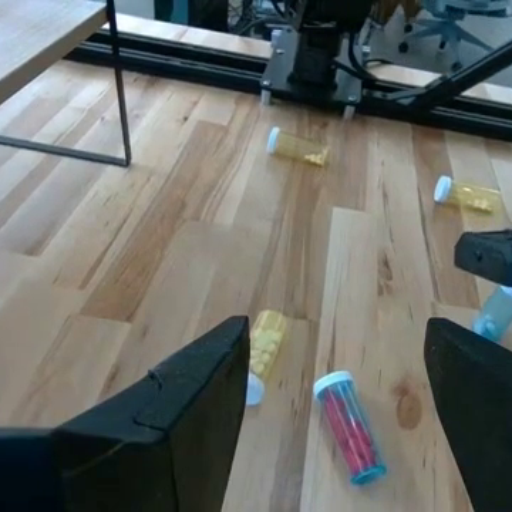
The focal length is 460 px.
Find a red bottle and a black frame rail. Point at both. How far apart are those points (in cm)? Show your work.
Red bottle: pixel (347, 424), depth ≈ 27.3 cm
Black frame rail: pixel (202, 64), depth ≈ 58.9 cm
Offset in the image plane ≈ 38.2 cm
Depth offset = 58.9 - 27.3 = 31.6 cm
Total distance = √(offset in the image plane² + depth offset²) = √(38.2² + 31.6²) = 49.6 cm
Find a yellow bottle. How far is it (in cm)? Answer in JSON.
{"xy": [263, 346], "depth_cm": 32.1}
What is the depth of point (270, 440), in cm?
27.7
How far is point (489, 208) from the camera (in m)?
0.47
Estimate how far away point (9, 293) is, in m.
0.32
